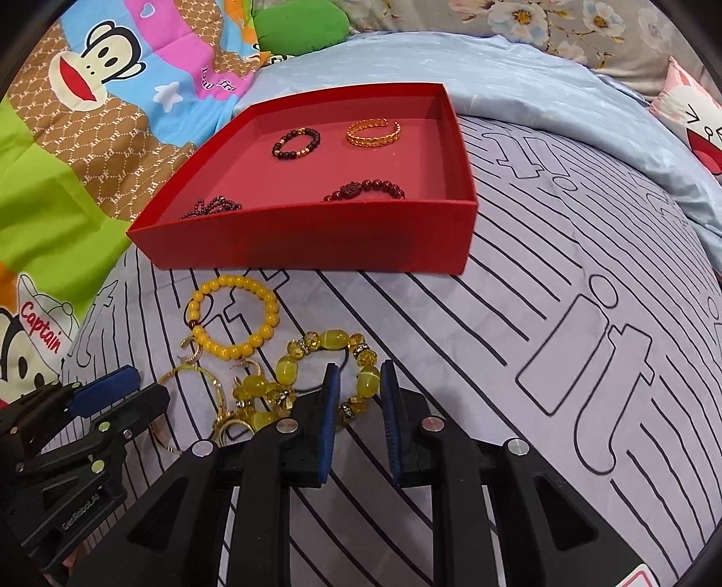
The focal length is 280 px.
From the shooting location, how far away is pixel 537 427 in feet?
0.336

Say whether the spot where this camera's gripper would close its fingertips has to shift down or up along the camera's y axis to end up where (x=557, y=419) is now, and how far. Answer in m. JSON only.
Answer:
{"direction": "down", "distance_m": 0.019}

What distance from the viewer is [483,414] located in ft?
0.365

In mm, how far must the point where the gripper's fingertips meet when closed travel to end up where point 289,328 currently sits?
51

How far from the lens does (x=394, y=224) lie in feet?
0.408

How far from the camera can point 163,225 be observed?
0.478ft

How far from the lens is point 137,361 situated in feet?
0.498

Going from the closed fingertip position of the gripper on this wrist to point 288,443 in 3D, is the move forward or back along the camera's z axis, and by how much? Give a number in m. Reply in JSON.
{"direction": "back", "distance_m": 0.059}

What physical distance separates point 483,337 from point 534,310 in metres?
0.036

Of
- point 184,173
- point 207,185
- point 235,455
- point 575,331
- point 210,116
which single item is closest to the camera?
point 235,455

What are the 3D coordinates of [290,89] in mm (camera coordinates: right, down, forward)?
(-105, -314, 311)

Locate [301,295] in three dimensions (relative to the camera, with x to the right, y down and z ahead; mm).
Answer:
(-35, -5, 160)

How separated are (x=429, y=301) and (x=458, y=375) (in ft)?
0.141

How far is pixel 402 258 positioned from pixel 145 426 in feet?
0.547

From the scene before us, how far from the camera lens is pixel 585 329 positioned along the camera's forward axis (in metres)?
0.121

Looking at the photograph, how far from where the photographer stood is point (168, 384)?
0.141 meters

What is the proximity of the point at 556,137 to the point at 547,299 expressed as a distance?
262 millimetres

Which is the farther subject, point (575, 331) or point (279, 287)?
point (279, 287)

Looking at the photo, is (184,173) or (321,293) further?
(184,173)

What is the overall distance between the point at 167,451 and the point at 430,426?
0.150 m

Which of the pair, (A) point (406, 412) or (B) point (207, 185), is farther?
(B) point (207, 185)

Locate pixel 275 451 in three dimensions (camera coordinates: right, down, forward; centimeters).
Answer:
(-2.3, 3.9, 6.5)

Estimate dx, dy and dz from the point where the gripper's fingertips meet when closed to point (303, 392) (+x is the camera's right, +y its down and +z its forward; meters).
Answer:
(-0.030, 0.007, 0.000)

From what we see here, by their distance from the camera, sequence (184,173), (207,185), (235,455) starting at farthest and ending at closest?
(207,185) → (184,173) → (235,455)

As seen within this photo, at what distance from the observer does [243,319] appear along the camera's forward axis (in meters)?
0.157

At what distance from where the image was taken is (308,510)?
99mm

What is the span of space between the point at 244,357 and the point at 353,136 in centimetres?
22.9
